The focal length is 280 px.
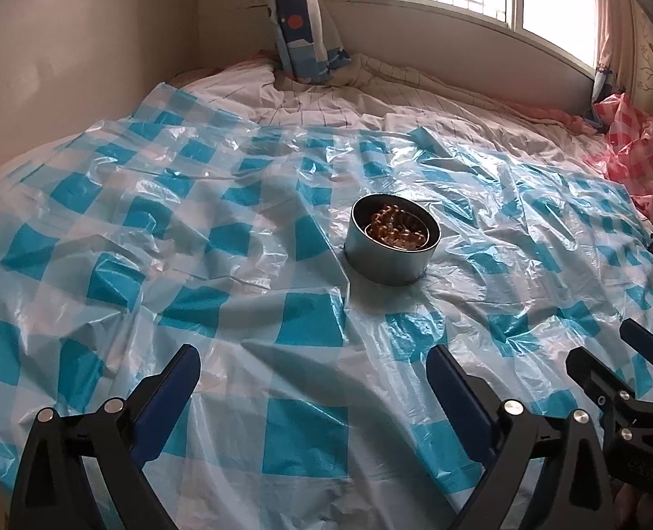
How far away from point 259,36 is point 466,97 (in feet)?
2.836

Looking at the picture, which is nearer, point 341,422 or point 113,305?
point 341,422

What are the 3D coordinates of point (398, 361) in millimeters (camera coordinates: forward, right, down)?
(211, 58, 76)

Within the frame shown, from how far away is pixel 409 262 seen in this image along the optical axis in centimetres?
26.7

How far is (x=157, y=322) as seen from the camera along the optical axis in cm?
22.0

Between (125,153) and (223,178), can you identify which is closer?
(125,153)

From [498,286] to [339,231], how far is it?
20.0 cm

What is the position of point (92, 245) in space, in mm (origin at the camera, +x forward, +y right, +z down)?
(215, -238, -22)

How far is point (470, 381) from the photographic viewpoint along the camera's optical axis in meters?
0.081

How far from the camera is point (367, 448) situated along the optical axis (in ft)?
0.506

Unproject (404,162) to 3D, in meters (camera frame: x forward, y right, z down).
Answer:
(0.507, 0.152, -0.198)

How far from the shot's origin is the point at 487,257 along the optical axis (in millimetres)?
309

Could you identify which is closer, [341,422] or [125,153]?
[341,422]

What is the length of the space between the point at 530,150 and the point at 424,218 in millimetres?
722

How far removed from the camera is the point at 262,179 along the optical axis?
1.331ft

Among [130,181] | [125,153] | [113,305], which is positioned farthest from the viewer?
[125,153]

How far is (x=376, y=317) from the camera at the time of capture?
9.86 inches

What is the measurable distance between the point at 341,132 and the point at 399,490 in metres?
0.641

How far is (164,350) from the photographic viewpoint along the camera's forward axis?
19.9 cm

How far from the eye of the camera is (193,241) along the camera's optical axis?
0.301 metres

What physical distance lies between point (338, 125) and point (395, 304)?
1.715 ft

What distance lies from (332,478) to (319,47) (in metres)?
1.081

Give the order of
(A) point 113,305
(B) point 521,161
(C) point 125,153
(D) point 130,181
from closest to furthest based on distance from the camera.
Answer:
(A) point 113,305 < (D) point 130,181 < (C) point 125,153 < (B) point 521,161
